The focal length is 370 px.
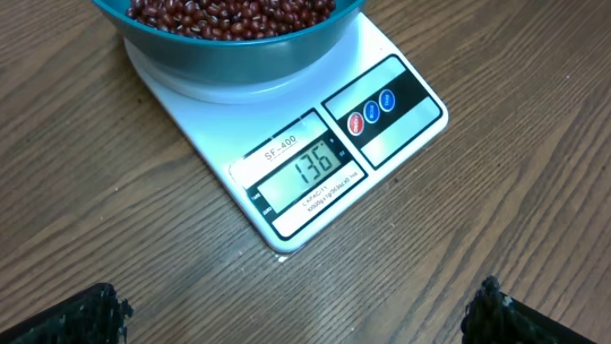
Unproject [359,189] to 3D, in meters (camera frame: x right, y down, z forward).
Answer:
(0.033, 0.011, 0.228)

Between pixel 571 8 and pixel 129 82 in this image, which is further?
pixel 571 8

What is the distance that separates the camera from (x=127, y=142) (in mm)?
238

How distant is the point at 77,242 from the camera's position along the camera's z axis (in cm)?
21.4

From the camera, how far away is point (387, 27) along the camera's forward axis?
290mm

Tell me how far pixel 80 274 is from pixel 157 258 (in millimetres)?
43

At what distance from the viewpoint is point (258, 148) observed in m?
0.224

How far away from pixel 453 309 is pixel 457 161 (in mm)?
99

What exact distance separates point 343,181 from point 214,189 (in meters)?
0.082

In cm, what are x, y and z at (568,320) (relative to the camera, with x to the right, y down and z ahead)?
(16.5, 9.3, 22.8)

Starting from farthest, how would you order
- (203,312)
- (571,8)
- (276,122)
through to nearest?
1. (571,8)
2. (276,122)
3. (203,312)

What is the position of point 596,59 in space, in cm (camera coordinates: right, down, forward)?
(23.9, -9.3, 30.2)

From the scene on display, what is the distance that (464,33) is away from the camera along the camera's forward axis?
0.296 meters

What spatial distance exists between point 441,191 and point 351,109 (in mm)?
83

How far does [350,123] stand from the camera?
0.779 ft

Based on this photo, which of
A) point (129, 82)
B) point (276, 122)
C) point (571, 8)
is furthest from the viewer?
point (571, 8)

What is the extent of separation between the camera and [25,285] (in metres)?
0.204

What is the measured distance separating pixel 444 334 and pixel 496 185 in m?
0.107

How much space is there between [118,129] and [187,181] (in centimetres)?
5.9

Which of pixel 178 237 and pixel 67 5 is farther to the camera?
pixel 67 5

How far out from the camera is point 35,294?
0.203 metres

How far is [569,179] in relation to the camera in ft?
0.859

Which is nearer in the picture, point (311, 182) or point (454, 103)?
point (311, 182)
